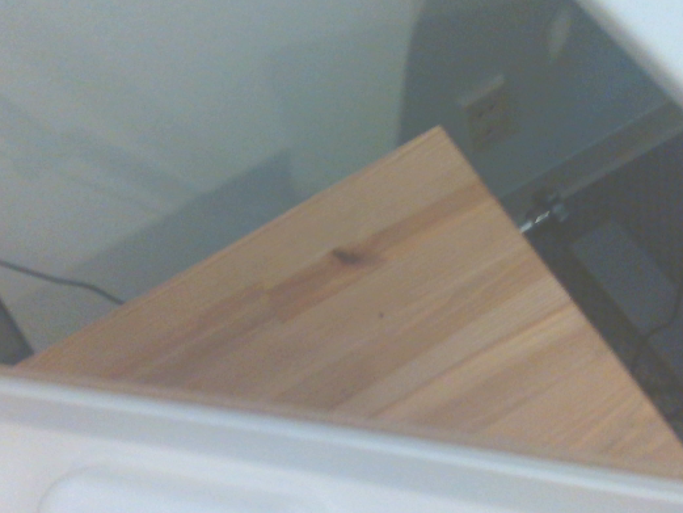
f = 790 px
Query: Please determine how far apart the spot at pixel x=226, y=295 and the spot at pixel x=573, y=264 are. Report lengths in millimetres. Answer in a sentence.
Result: Going straight from the spot at pixel x=226, y=295 to the spot at pixel x=573, y=264 covers 894 mm.
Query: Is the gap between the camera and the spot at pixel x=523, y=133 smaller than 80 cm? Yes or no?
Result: No.
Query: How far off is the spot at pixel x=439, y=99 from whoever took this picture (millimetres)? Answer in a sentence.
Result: The spot at pixel x=439, y=99 appears at a camera distance of 1100 mm.
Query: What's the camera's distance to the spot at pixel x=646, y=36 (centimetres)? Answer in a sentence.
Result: The camera sees the spot at pixel x=646, y=36 at a depth of 58.5 cm.
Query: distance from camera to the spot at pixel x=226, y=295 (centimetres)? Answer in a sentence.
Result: From where the picture was taken, the spot at pixel x=226, y=295 is about 60.3 cm away.
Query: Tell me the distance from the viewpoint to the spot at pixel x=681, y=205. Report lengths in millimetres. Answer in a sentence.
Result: The spot at pixel x=681, y=205 has a depth from the camera of 1378 mm.
